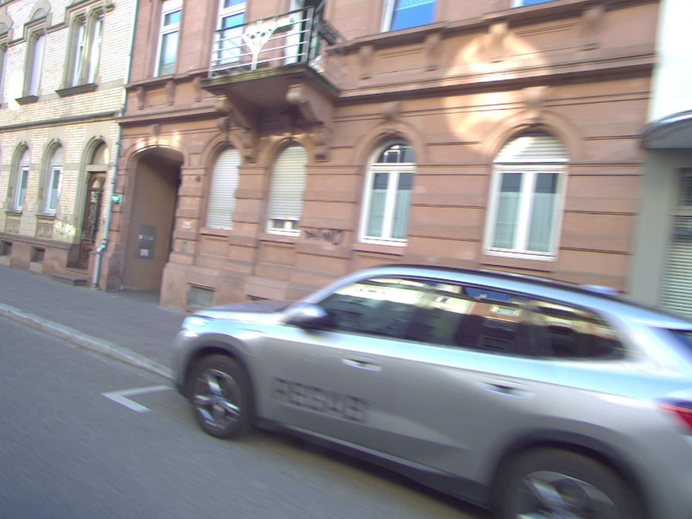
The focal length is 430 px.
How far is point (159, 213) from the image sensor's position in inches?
491

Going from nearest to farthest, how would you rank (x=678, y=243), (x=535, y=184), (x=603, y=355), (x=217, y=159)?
(x=603, y=355) → (x=678, y=243) → (x=535, y=184) → (x=217, y=159)

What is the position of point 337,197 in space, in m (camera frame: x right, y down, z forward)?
(-0.15, -1.06, 7.66)

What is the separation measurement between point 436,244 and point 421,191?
34.2 inches

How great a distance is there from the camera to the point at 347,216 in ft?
24.7

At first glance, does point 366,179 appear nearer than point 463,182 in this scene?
No

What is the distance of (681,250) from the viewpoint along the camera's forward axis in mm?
5300

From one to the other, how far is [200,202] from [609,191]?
7933 millimetres

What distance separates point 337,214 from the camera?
7.66 metres

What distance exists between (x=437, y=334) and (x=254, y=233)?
20.8 ft

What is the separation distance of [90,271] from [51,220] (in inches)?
117

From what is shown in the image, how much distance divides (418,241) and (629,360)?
4574 millimetres

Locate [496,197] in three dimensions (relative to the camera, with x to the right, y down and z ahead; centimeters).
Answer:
(231, -92, 649)

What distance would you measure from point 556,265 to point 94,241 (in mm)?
11946

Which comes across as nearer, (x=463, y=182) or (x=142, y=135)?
(x=463, y=182)

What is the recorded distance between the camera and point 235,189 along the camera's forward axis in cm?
945

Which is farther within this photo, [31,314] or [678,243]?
[31,314]

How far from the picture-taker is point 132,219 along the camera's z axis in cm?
1178

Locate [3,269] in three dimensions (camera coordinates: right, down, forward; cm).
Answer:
(-1085, 32, 1393)

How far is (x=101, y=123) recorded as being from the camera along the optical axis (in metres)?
12.2

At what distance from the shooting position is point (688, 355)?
2.24 metres

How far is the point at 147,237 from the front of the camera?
1214cm

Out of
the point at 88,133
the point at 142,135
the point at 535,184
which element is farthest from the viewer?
the point at 88,133
